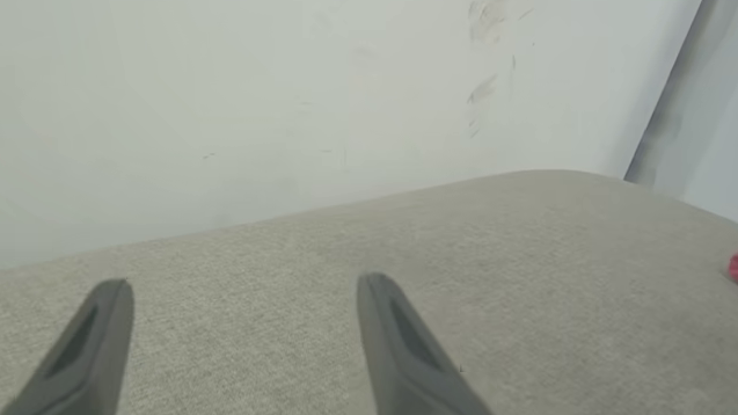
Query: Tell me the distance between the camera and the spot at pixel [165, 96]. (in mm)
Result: 448
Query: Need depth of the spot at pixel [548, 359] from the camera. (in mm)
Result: 242
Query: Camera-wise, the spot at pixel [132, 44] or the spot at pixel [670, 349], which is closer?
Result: spot at pixel [670, 349]
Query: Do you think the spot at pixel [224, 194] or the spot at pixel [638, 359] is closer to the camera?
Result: spot at pixel [638, 359]
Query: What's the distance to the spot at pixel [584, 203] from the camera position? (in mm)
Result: 460
